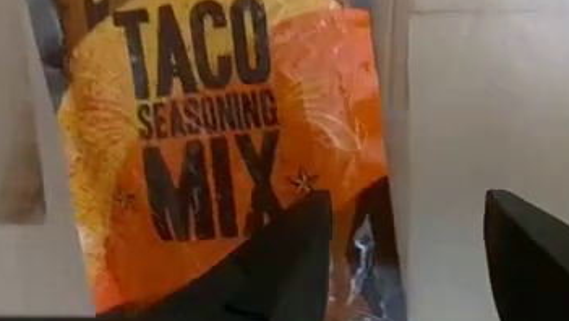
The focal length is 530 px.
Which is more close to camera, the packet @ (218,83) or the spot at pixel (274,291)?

spot at pixel (274,291)

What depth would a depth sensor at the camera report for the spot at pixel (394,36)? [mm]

113

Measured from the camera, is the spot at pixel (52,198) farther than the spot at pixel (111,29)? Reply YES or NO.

YES

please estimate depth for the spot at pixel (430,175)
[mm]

120

